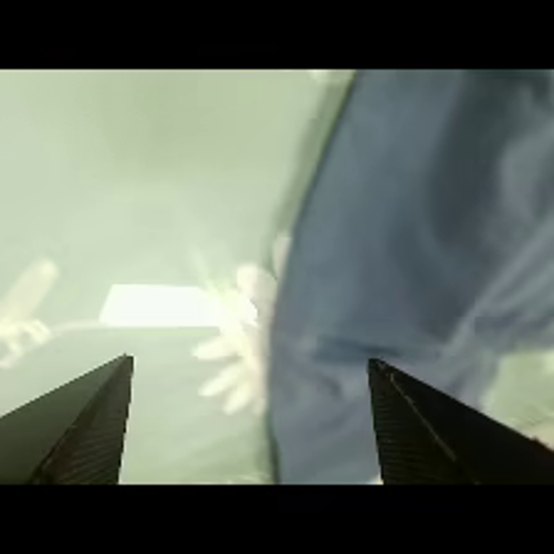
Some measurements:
- How far away from the viewer does the point at [317, 354] sit?
- 30.6 centimeters
- Kindly provide the distance between the point at [95, 117] and the point at [515, 320].
- 32.4 centimeters
- Guess how far the point at [515, 320] is from the lens.
- 40.2 centimeters
